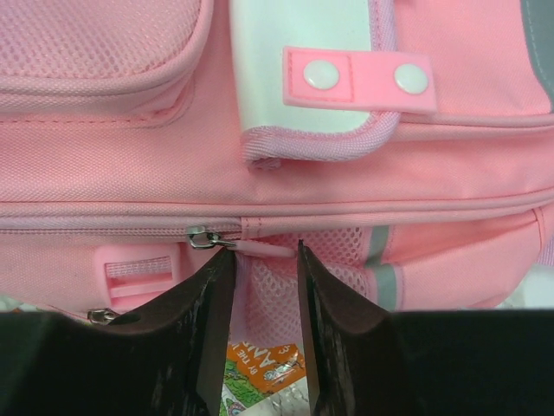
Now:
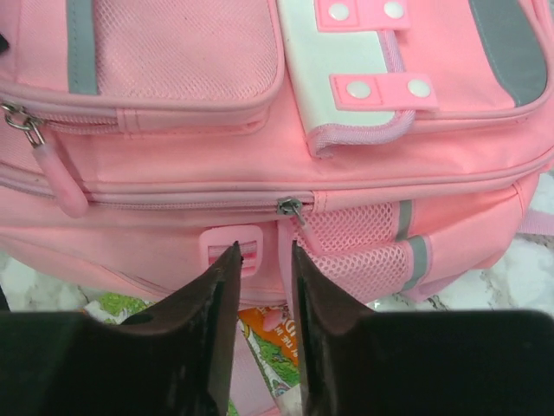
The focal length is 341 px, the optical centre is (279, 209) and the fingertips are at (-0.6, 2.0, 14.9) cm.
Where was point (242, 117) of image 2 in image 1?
[132, 103]
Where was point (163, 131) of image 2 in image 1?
[8, 119]
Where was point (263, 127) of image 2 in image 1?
[182, 115]
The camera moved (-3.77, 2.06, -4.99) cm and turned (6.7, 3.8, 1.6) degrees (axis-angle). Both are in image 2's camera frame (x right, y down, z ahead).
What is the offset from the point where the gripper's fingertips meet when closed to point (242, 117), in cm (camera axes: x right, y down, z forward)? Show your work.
In image 1: (132, 103)
Lens distortion: small
Corrected for the turn = (132, 103) rotated by (-6.7, -3.8, -1.6) degrees = (107, 147)
Parallax in x = 107 - 242 = -135 px
Pixels from centre = 107 - 279 = -172 px
Depth = (focal length * move right - pixels from centre * move ahead) / parallax = (341 * (-3.77) - (-172) * (-4.99)) / (-135) = (-1285.57 - 858.28) / (-135) = -2143.85 / (-135) = 15.9 cm
Right of the camera = (x - centre x) * depth / focal length = (242 - 279) * 15.9 / 341 = -1.7 cm
Down from the camera = (y - centre y) * depth / focal length = (117 - 209) * 15.9 / 341 = -4.3 cm
Offset = (right, down, depth) - fingertips = (-1.7, -4.3, 15.9) - (-0.6, 2.0, 14.9) = (-1.1, -6.3, 1.0) cm
Between the fingers? no
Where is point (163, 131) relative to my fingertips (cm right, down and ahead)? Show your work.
In image 1: (8, 119)
Lens distortion: small
Corrected for the turn = (8, 119) rotated by (-6.7, -3.8, -1.6) degrees = (-26, 165)
Parallax in x = -26 - 163 = -189 px
Pixels from centre = -26 - 279 = -305 px
Depth = (focal length * move right - pixels from centre * move ahead) / parallax = (341 * (-3.77) - (-305) * (-4.99)) / (-189) = (-1285.57 - 1521.95) / (-189) = -2807.52 / (-189) = 14.9 cm
Right of the camera = (x - centre x) * depth / focal length = (163 - 279) * 14.9 / 341 = -5.1 cm
Down from the camera = (y - centre y) * depth / focal length = (131 - 209) * 14.9 / 341 = -3.4 cm
Offset = (right, down, depth) - fingertips = (-5.1, -3.4, 14.9) - (-0.6, 2.0, 14.9) = (-4.5, -5.4, 0.0) cm
Between the fingers? no
